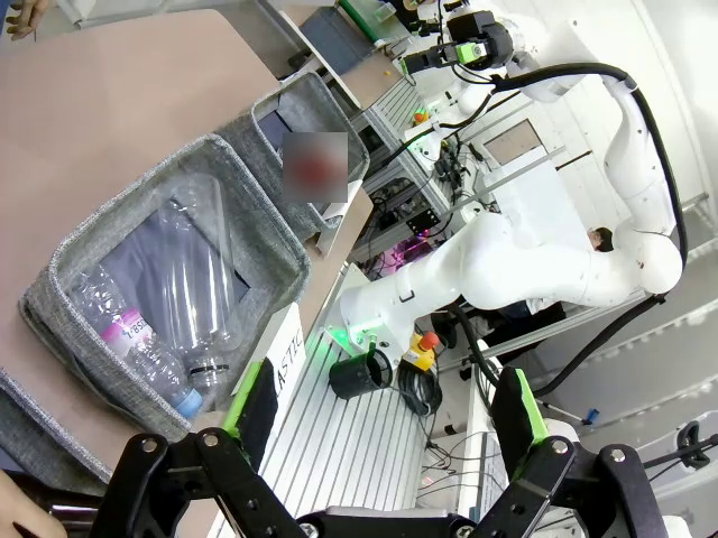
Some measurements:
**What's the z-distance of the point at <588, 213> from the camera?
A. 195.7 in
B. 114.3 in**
B

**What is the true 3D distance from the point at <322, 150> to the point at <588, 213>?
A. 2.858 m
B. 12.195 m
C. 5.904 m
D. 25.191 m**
A

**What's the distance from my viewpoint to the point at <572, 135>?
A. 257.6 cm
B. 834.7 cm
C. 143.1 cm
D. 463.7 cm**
A

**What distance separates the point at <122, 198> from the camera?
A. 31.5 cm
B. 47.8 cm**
A

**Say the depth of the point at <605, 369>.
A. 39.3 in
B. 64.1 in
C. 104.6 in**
C

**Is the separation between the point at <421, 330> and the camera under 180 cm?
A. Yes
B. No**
A

